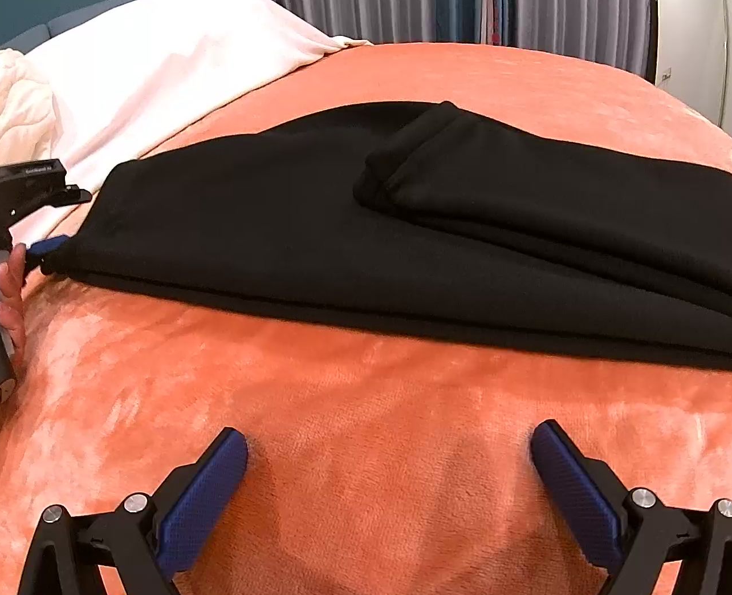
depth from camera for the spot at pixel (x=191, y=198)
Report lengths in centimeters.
24.1 centimetres
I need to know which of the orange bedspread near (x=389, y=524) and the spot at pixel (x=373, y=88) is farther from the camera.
the spot at pixel (x=373, y=88)
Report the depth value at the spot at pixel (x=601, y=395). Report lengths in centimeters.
10.4 centimetres
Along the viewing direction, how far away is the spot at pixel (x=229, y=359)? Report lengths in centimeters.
14.1 centimetres
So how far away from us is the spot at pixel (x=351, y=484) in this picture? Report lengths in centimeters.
9.8 centimetres
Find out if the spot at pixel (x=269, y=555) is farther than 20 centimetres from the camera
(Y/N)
N
